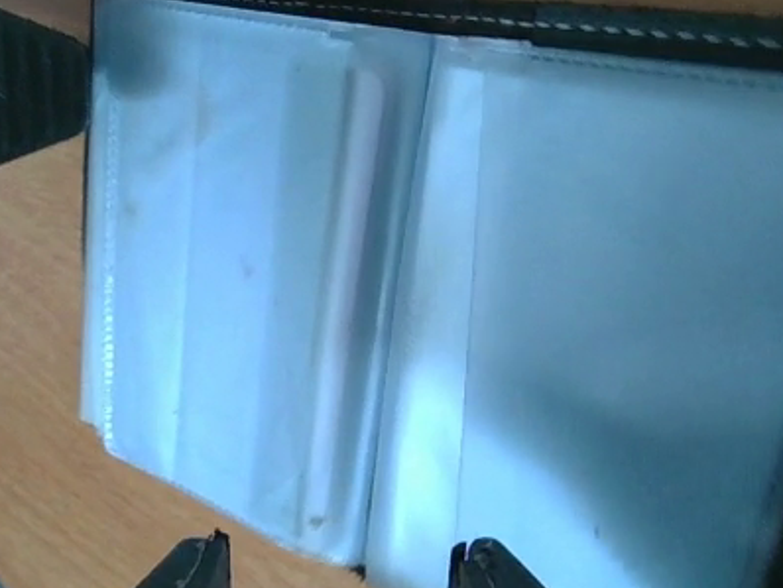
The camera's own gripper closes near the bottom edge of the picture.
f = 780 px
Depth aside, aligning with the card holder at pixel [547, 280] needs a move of 1.1 in to the right and 1.2 in up.
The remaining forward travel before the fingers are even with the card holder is 1.0 in.
